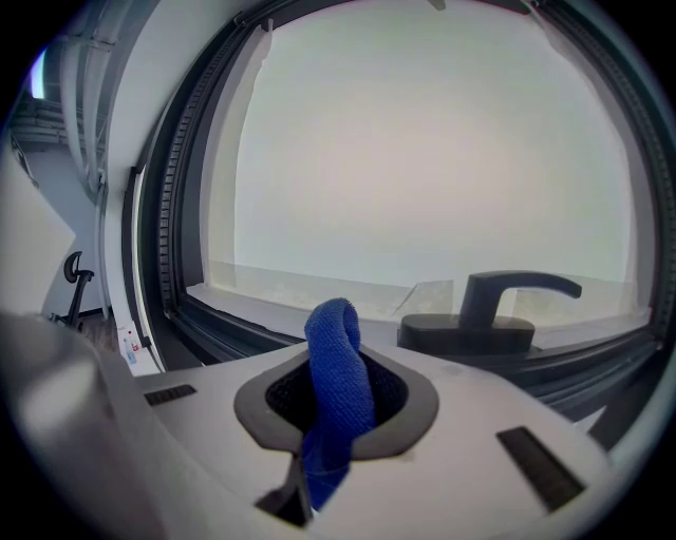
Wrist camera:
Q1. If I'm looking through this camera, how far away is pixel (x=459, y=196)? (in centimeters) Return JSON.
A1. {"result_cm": 11.6}

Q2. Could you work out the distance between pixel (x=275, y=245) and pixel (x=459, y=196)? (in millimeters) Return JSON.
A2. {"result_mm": 204}

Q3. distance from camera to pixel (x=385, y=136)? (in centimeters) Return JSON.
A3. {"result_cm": 13.0}

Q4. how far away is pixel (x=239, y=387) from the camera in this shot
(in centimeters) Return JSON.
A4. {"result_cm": 4.7}

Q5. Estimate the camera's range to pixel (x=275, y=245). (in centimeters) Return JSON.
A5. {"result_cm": 18.8}

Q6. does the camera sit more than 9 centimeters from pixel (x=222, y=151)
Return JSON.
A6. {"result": true}

